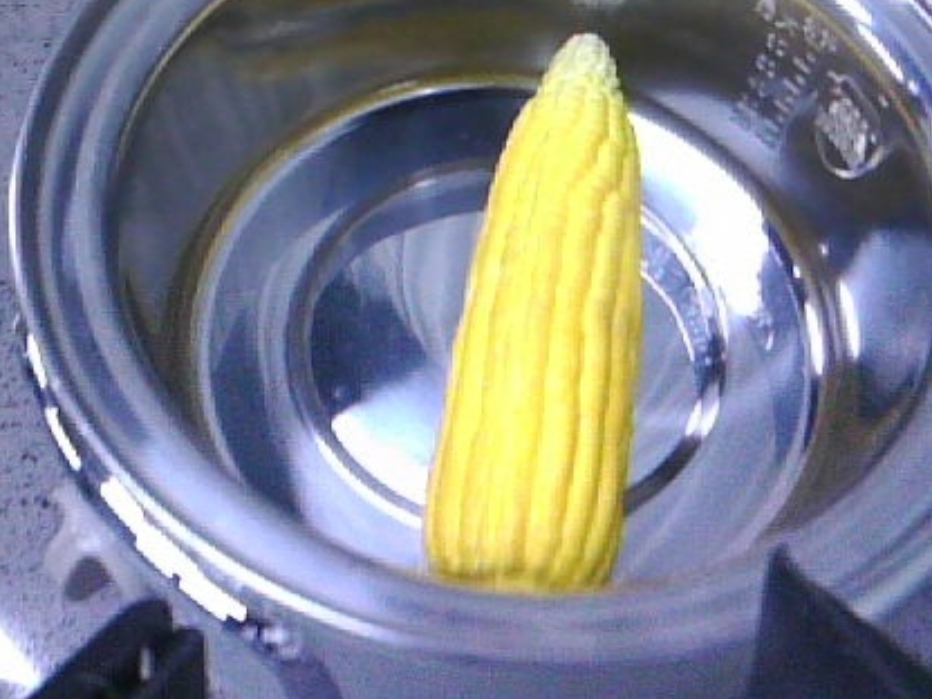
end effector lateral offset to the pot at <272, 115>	Left: 5.8 centimeters
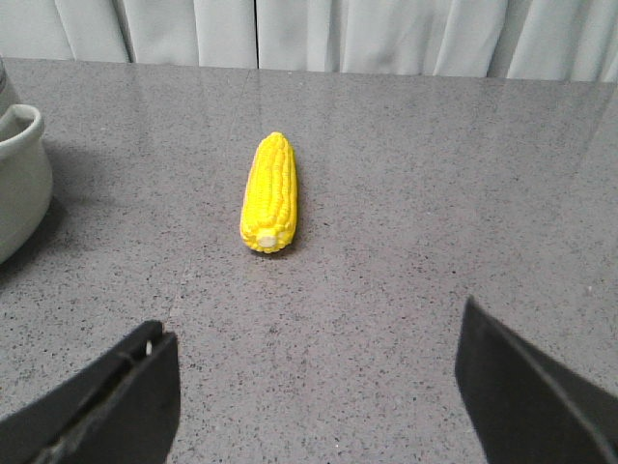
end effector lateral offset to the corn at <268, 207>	Left: 3.7 centimeters
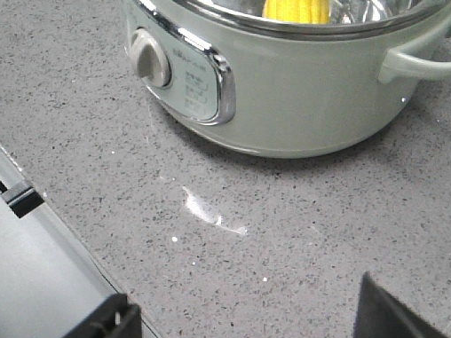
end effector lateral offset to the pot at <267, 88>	Right: 1.4 centimeters
